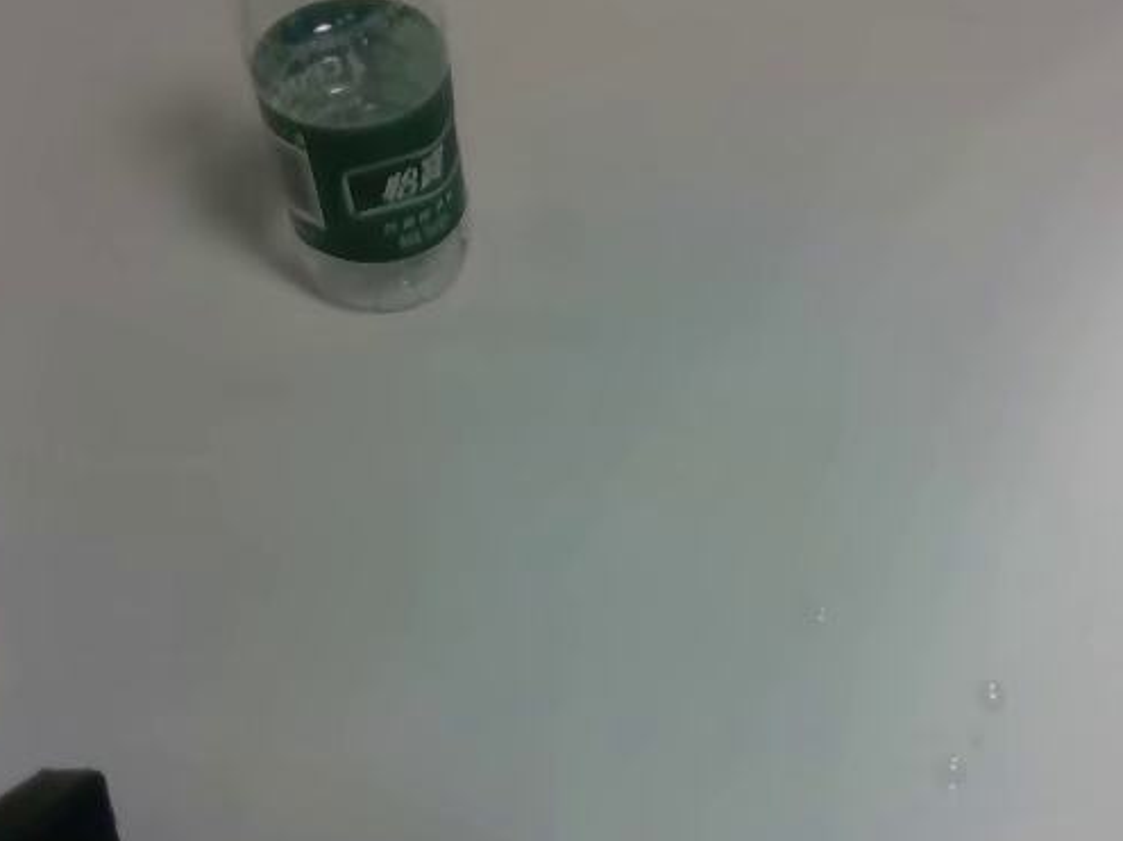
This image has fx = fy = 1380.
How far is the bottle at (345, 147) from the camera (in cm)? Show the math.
Physical size ≈ 5.1 cm
Opposite edges: (277, 156), (455, 133)
Size in pixels = √((455 - 277)² + (156 - 133)²) = 179 px
Depth = focal length × physical size / size in pixels = 1380 × 5.1 / 179 = 39.3 cm
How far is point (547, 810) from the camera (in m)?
0.354
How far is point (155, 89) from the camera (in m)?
0.513
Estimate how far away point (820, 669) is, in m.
0.379
